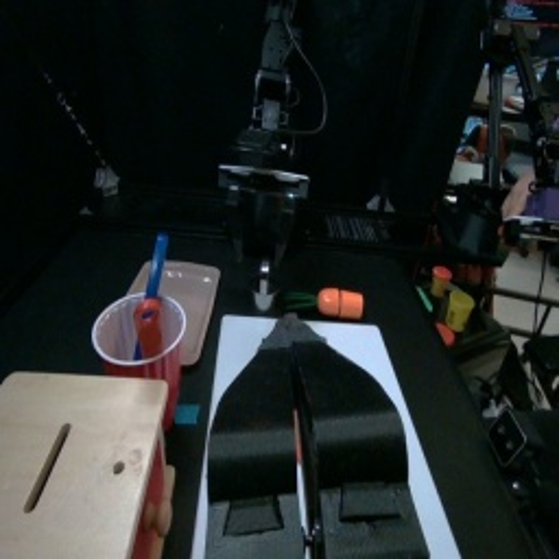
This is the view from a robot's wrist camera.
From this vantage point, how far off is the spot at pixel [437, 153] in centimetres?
about 87.6 cm

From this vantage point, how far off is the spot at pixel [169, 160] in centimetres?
about 87.8 cm

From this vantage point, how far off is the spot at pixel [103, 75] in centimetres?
about 78.8 cm

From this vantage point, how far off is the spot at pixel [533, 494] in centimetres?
about 40.3 cm

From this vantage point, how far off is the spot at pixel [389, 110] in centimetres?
about 86.0 cm

